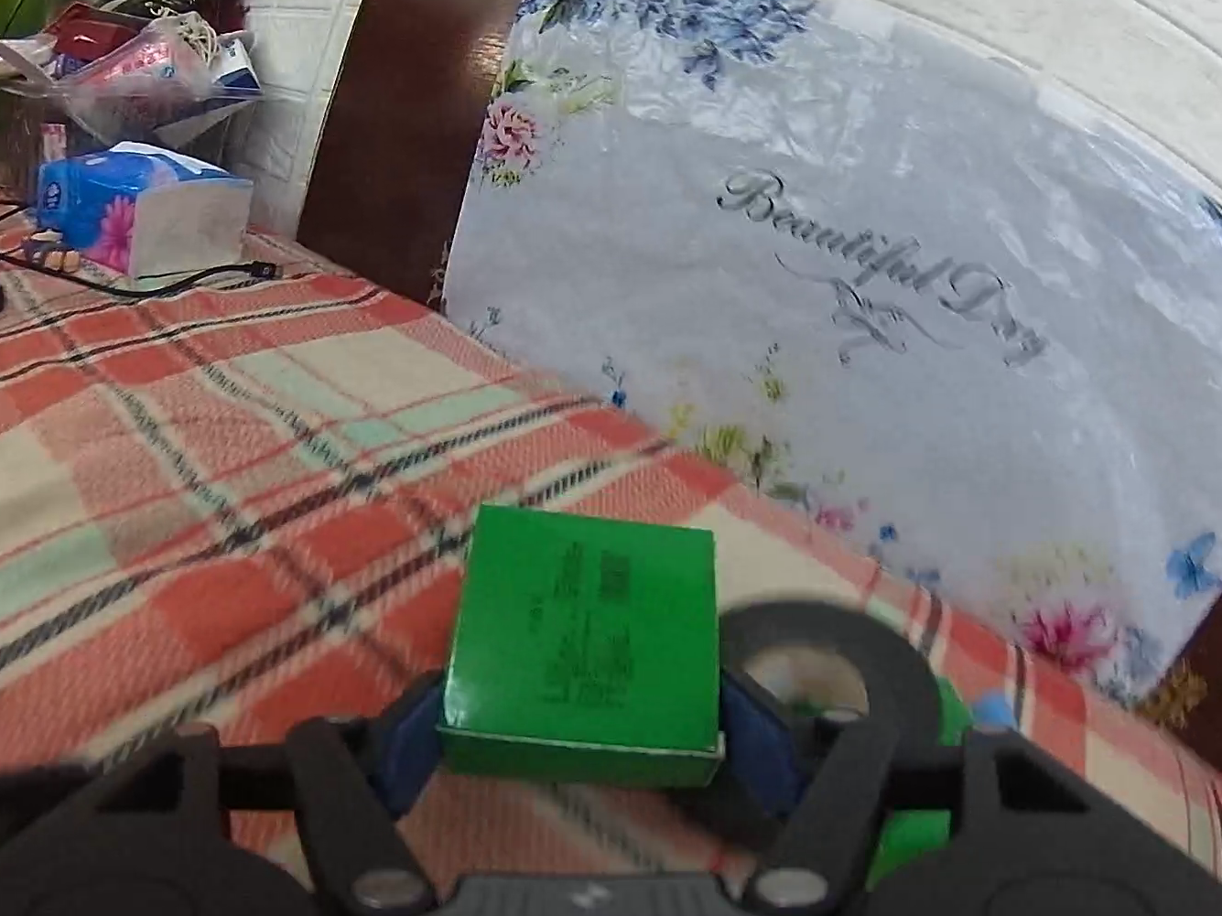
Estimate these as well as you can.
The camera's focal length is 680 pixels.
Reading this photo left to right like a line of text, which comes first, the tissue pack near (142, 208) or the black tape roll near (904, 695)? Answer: the tissue pack
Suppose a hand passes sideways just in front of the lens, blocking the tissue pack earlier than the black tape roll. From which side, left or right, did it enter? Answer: left
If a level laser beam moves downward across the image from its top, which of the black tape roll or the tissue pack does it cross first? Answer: the tissue pack
